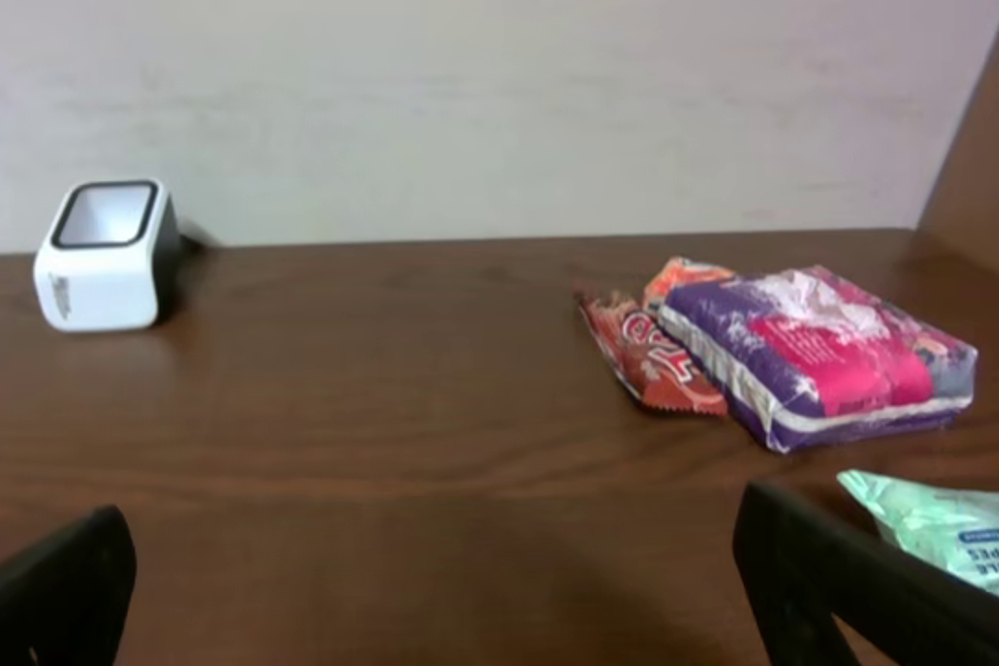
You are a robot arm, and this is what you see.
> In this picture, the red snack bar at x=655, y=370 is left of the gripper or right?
right
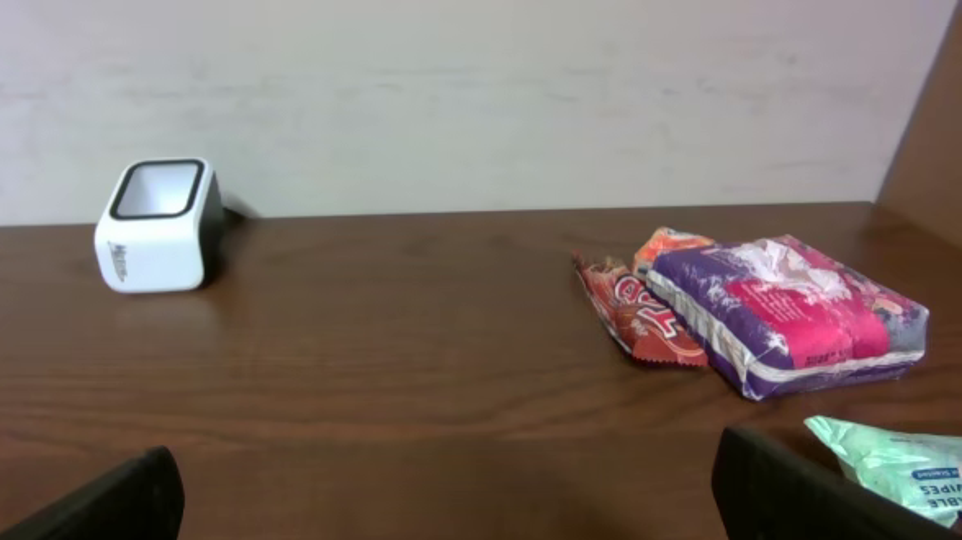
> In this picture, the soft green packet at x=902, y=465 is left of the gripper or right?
right
